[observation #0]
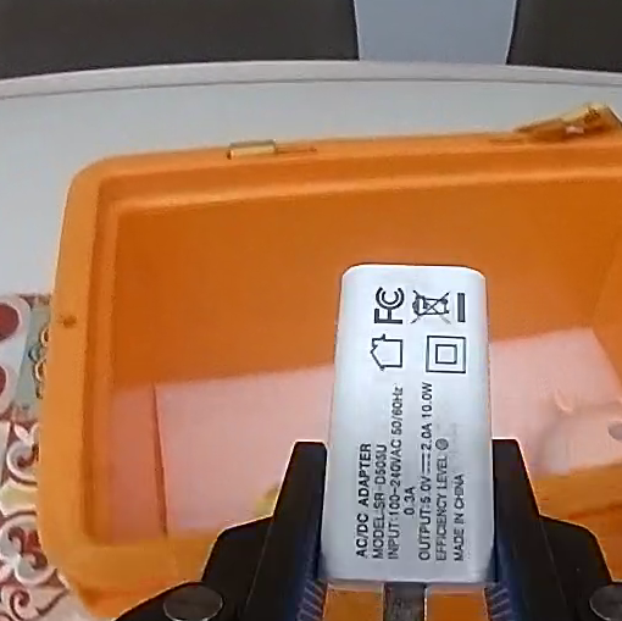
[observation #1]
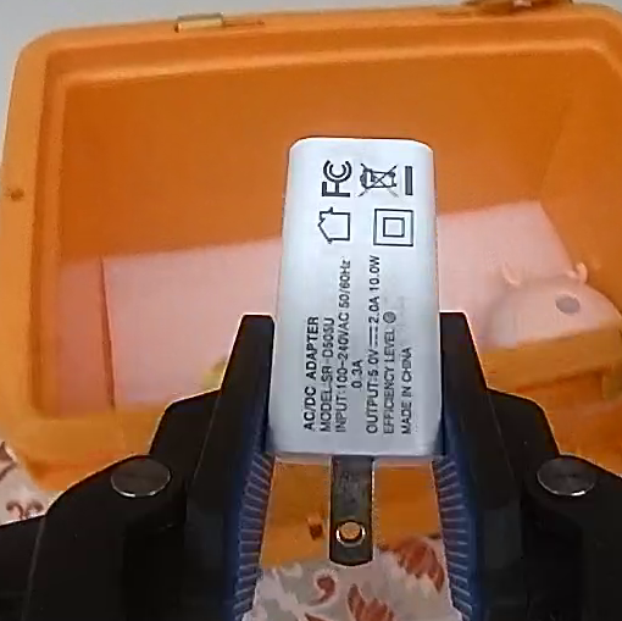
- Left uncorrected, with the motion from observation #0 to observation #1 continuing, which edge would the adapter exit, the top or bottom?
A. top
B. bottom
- A
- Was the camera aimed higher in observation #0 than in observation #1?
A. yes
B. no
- A
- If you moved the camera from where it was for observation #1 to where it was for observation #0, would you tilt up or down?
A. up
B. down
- A
